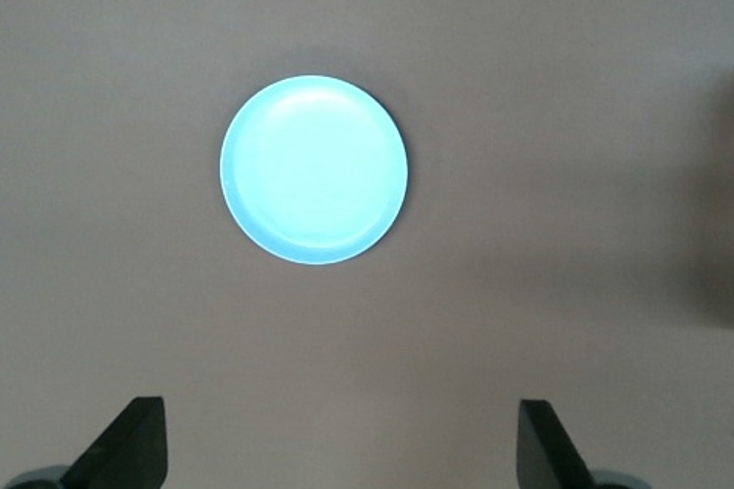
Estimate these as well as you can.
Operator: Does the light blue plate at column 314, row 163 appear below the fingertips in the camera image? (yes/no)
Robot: No.
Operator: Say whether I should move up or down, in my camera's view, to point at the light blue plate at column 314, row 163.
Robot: Up.
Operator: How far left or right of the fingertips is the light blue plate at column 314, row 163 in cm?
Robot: Left by 5.4 cm.
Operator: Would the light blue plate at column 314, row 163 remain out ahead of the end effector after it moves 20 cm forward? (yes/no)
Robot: Yes.
